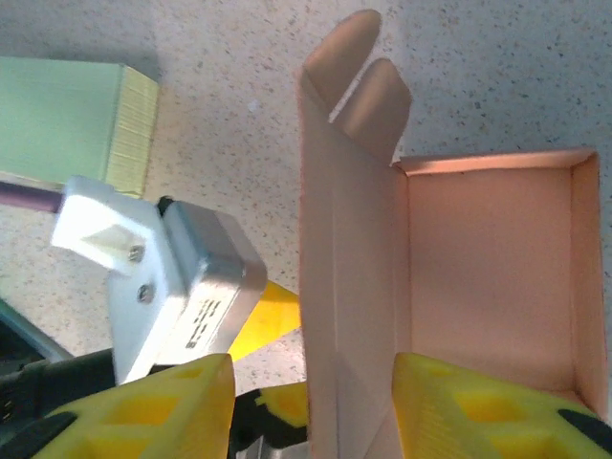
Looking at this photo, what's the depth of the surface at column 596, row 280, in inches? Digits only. 8.6
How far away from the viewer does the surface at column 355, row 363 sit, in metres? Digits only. 0.155
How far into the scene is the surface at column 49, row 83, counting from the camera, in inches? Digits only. 12.2
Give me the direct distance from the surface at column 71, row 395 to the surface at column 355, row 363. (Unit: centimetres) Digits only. 11.1
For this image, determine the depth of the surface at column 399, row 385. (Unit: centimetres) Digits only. 8.6
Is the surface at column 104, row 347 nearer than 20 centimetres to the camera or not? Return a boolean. False
